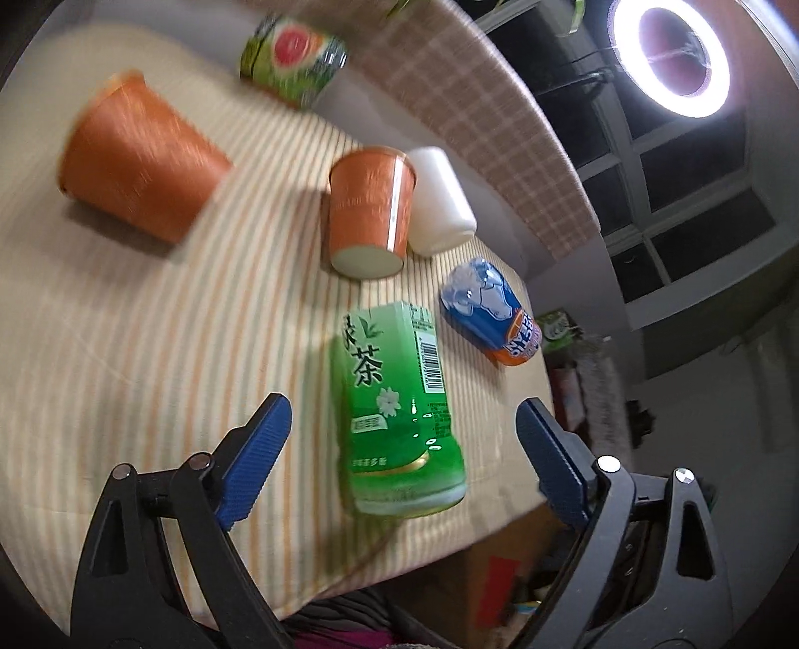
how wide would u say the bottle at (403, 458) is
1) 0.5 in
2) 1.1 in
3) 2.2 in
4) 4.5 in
3) 2.2 in
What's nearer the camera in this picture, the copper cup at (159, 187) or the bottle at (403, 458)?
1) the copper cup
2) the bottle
1) the copper cup
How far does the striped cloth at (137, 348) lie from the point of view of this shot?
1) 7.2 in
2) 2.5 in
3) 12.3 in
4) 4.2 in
4) 4.2 in
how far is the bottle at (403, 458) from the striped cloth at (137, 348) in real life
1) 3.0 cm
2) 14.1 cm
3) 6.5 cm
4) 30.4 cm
2) 14.1 cm
